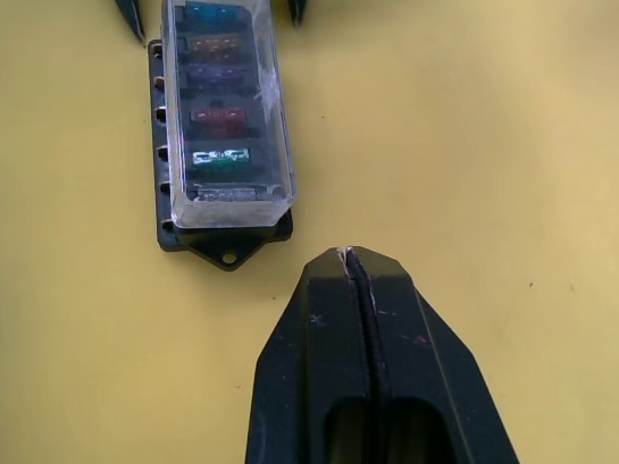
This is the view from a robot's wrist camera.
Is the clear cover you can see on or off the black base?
The clear cover is on the black base.

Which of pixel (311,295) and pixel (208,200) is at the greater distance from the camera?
Pixel (208,200).

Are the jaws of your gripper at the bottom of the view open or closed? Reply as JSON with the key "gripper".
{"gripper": "closed"}

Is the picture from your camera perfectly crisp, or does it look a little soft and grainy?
The picture looks a little soft and grainy.

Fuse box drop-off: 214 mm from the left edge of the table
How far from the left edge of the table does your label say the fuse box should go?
214 mm

